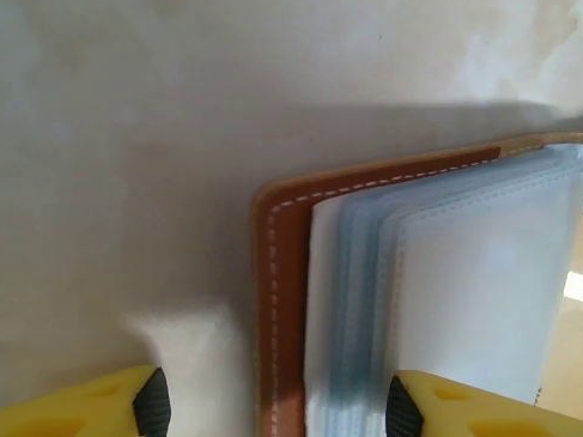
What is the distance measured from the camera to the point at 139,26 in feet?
0.231

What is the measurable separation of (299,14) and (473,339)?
7.6 centimetres

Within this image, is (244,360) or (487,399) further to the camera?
(244,360)

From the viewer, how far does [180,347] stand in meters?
0.095

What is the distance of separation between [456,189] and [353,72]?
0.095 ft

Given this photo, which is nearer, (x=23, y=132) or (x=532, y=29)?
(x=23, y=132)

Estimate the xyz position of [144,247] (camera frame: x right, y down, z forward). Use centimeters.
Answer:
(-2.7, 0.5, 8.4)

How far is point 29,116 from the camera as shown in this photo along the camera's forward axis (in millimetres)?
69

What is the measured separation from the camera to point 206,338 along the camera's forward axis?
3.81 inches

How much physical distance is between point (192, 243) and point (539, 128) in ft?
0.277

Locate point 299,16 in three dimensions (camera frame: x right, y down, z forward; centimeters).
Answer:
(0.1, -3.4, 8.0)

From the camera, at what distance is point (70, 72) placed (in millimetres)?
69

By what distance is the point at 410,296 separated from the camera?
0.089 metres

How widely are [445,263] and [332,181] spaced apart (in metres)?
0.028

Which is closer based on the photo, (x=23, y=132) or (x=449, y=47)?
(x=23, y=132)

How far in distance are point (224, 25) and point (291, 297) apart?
0.048 meters

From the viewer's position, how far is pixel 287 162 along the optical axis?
0.293 feet

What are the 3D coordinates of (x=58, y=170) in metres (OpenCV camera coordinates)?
(-0.037, -0.008, 0.073)

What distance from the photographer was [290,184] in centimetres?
8.5

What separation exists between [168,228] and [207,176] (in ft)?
0.039

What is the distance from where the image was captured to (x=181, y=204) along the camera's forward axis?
84mm
